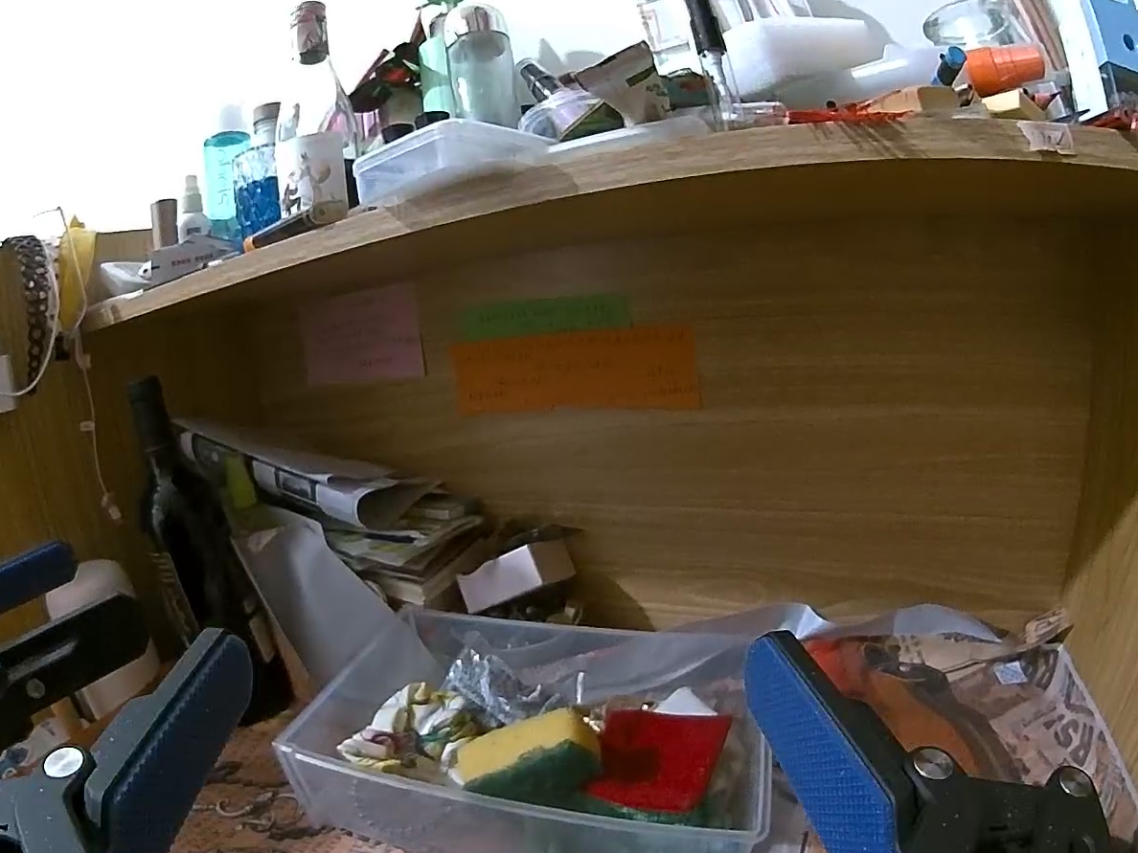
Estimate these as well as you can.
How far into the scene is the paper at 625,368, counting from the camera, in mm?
Depth: 431 mm.

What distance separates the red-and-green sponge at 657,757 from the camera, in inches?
The camera is 10.3 in from the red-and-green sponge at 657,757.

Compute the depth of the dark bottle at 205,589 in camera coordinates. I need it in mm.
Estimated at 410 mm.

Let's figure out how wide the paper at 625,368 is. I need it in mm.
Around 57 mm, I'd say.

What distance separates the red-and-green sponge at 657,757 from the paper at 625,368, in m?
About 0.278 m.

